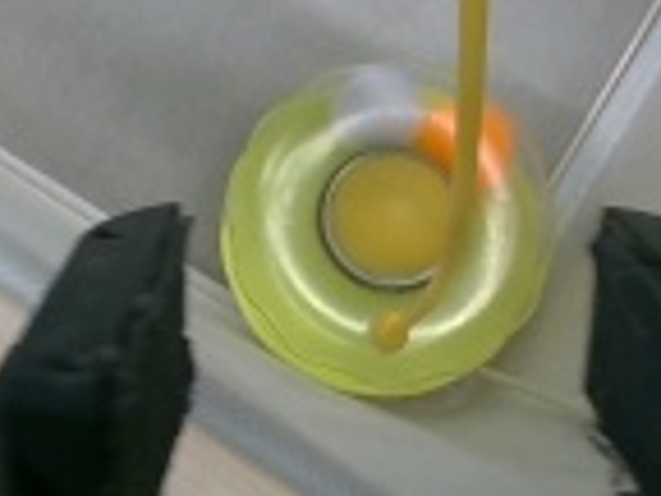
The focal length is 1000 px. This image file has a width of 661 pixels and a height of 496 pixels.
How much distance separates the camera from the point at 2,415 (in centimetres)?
7.5

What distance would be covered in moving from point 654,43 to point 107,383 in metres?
0.268

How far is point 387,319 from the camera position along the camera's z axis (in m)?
0.260

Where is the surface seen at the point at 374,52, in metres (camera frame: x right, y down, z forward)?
(0.013, -0.061, 0.308)

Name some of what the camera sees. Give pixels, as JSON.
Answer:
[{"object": "yellow ring toy", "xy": [387, 236]}]

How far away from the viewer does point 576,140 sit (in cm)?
30.7

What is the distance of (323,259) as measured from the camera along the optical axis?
26.2 centimetres

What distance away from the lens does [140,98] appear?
12.13 inches

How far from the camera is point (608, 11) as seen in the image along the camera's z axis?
1.012ft

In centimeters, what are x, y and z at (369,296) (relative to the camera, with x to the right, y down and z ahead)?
(1.0, 1.2, 26.1)

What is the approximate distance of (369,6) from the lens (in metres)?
0.309

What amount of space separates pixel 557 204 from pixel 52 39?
0.164 metres

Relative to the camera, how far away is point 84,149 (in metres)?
0.308
